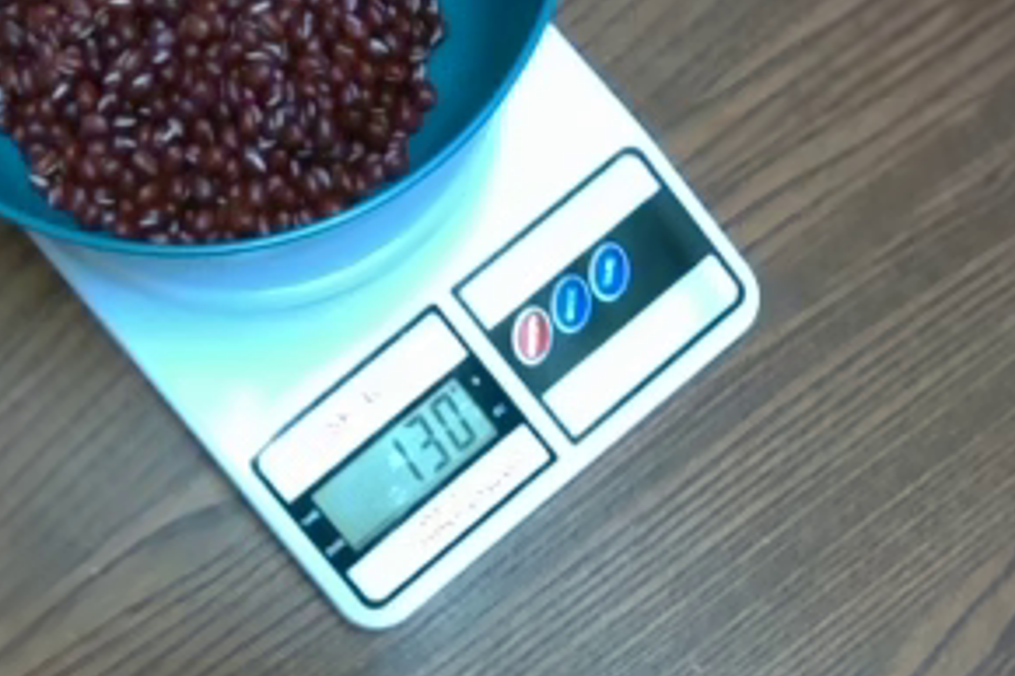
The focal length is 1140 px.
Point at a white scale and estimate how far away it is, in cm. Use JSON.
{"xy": [411, 362], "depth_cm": 31.4}
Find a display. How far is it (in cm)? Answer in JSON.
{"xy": [435, 439], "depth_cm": 31.7}
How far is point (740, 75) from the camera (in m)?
0.346
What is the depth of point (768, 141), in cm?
34.4
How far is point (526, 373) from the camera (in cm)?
31.8
